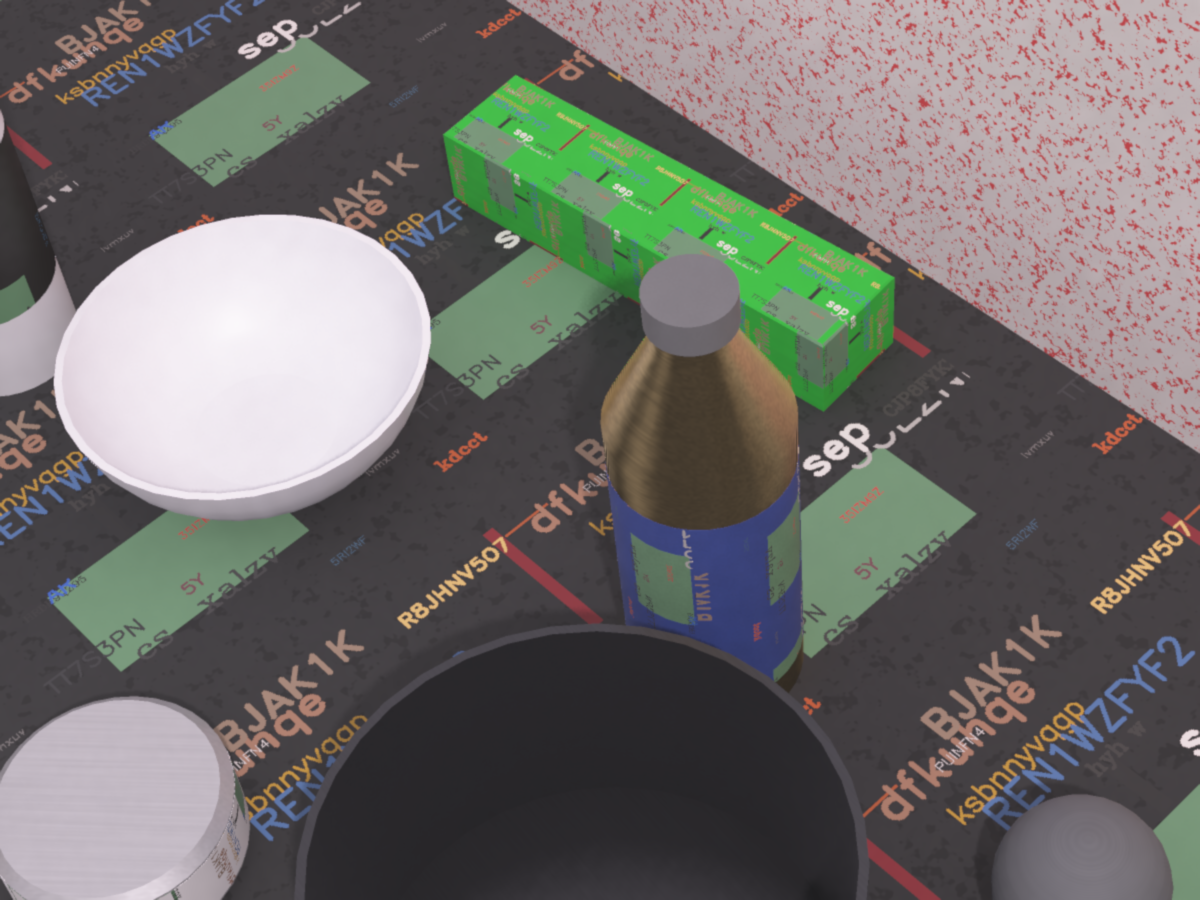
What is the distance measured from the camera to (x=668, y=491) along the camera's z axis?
727 millimetres

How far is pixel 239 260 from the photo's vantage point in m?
0.945

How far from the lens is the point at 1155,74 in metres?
0.962

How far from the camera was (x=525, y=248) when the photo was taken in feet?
3.231

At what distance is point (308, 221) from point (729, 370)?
27.9cm

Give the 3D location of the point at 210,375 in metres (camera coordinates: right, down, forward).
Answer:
(-0.157, -0.030, 0.946)

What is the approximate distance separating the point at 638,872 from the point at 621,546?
111 millimetres

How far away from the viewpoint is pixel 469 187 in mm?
991

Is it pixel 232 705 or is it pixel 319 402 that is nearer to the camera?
pixel 232 705

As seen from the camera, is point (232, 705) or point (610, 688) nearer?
point (610, 688)

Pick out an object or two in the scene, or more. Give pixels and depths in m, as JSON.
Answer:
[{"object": "can", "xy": [122, 807], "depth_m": 0.786}, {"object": "bowl", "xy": [245, 366], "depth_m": 0.949}]

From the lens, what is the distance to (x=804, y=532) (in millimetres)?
879

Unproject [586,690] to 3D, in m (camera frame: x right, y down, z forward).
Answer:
(-0.004, 0.079, 0.767)

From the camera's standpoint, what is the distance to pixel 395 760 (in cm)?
74.8

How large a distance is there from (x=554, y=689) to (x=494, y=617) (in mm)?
105

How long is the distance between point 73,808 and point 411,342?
0.751ft

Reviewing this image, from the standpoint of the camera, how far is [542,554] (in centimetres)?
88.2

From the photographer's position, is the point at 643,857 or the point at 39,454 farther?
the point at 39,454
